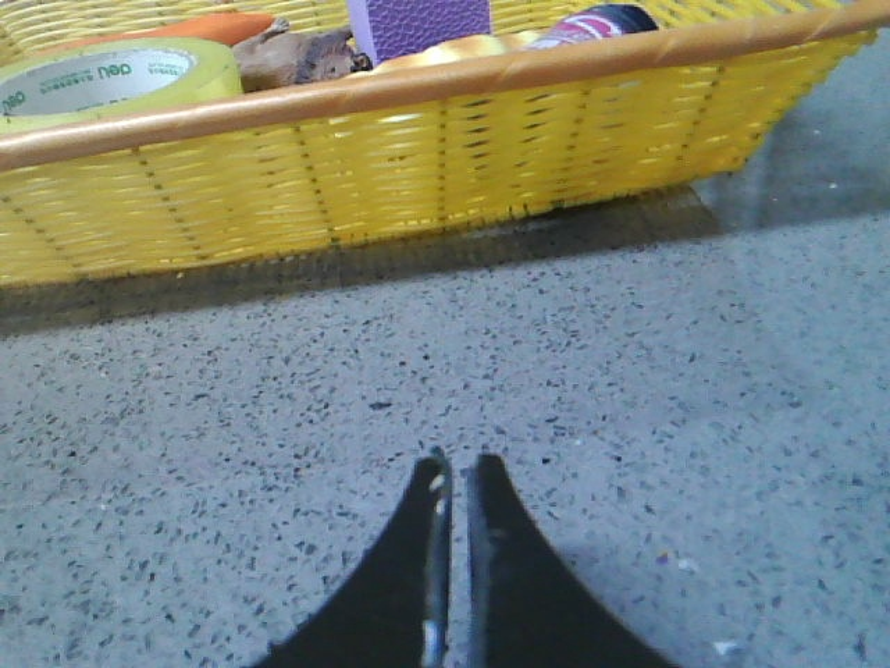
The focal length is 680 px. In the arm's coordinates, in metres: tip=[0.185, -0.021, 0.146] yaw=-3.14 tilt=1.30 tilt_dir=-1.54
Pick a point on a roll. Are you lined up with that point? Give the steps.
Roll: at (113, 82)
Spot straight below the gripper: (479, 627)
Offset right in the image ≈ -0.148 m
Offset up in the image ≈ 0.242 m
Image right, in the arm's axes = (cos(yaw), sin(yaw)) = (cos(-3.14), sin(-3.14)) = (-1.000, -0.002)
Image up, in the arm's axes = (-sin(yaw), cos(yaw)) = (0.002, -1.000)
Move = offset right × image right + offset up × image up = -0.148 × (-1.000, -0.002) + 0.242 × (0.002, -1.000) = (0.148, -0.242) m
Target = tip + move = (0.185, -0.021) + (0.148, -0.242) = (0.333, -0.263) m
Length of the move = √(0.148² + (-0.242)²) = 0.284 m
Lined up (within 0.02 m)? 0.284 ≥ 0.02, so no
